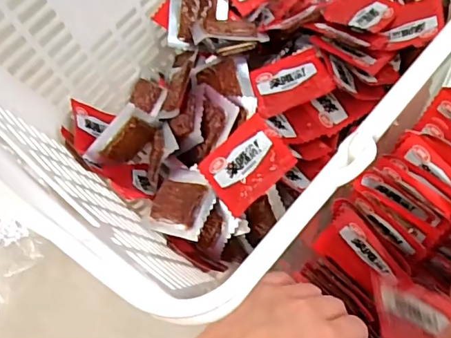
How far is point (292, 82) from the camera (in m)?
0.453
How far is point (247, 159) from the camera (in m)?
0.402
